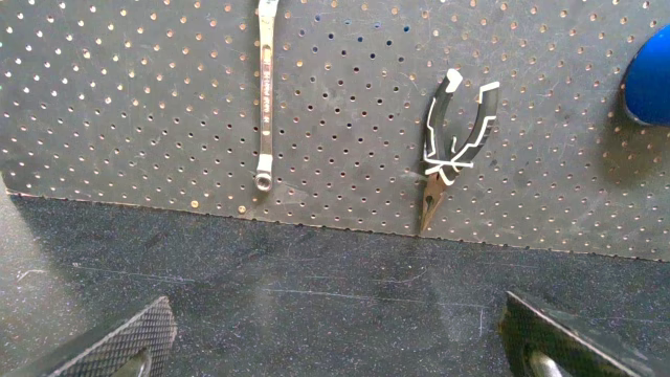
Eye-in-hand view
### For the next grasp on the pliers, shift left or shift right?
right

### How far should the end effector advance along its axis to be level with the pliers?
24.4 cm

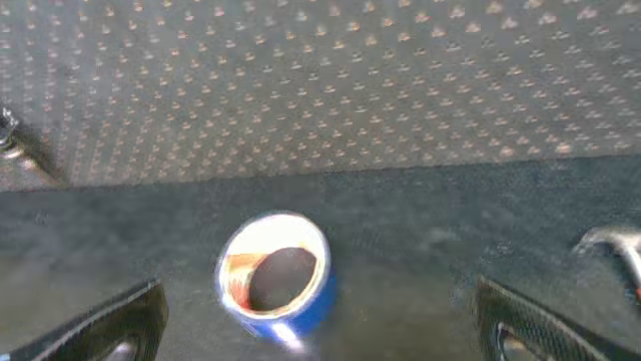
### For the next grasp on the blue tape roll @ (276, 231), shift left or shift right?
left

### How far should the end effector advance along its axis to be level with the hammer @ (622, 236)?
13.5 cm

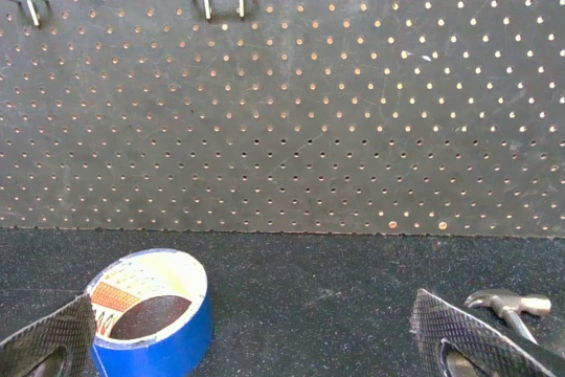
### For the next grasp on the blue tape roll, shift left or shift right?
left

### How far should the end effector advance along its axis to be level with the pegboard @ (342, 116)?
23.5 cm

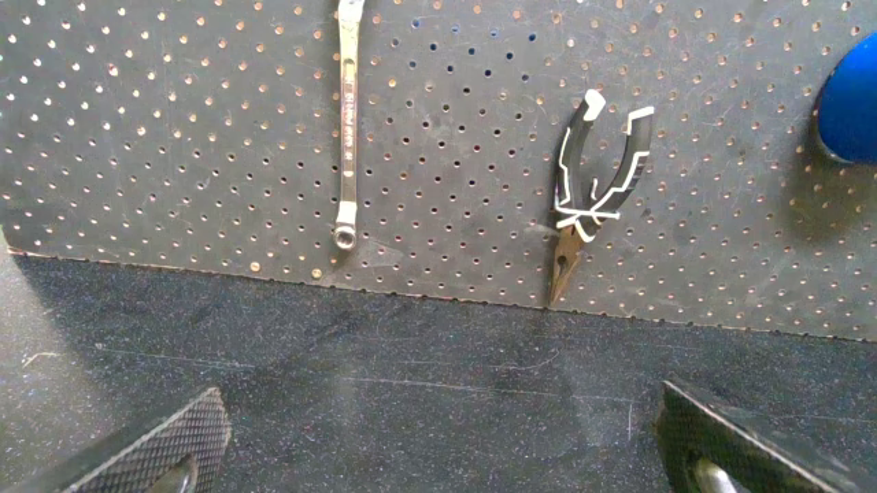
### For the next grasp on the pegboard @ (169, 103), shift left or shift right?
left

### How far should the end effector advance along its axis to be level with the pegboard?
24.8 cm

